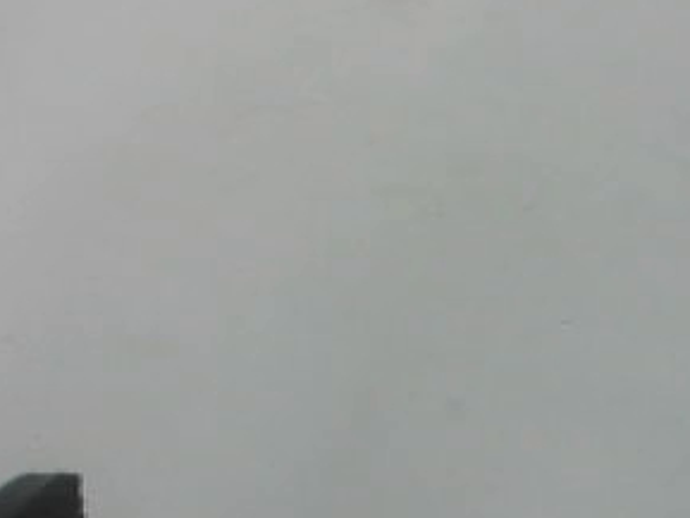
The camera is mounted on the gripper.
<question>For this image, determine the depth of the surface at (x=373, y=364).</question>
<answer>Around 15.4 in.</answer>
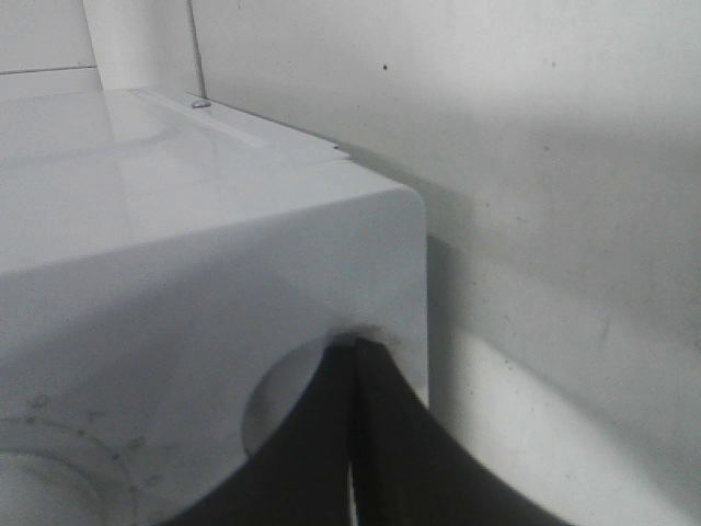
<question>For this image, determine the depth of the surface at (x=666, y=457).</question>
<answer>Around 4.0 in.</answer>
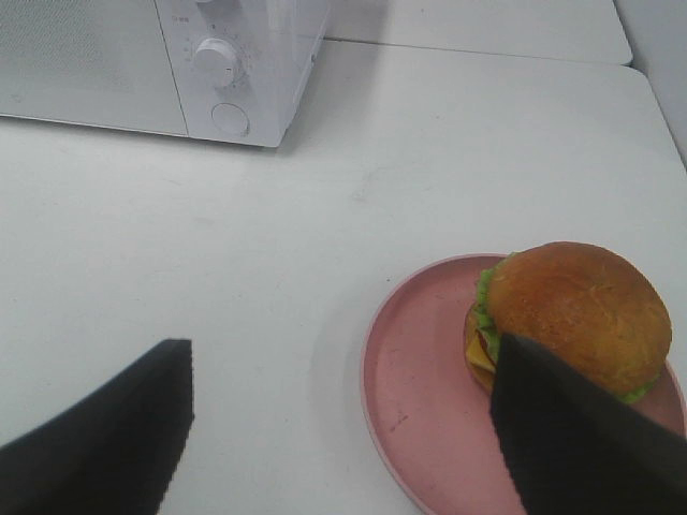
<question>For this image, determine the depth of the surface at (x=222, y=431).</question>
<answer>Around 14.3 in.</answer>
